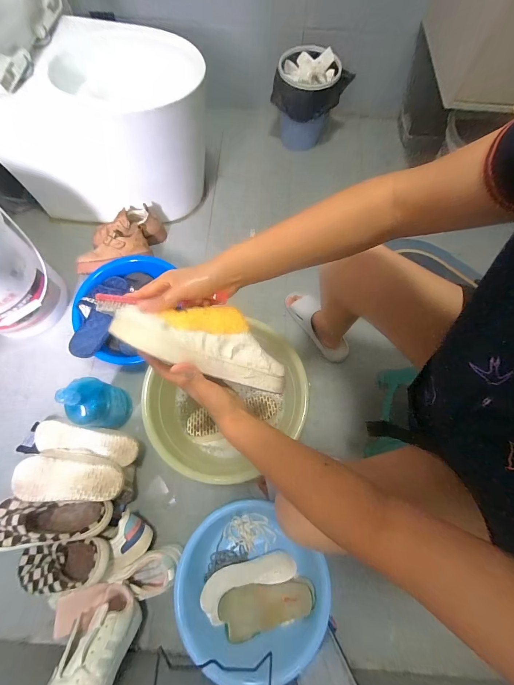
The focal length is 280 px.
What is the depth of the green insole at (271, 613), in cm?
65.0
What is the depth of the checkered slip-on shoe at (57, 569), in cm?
63.1
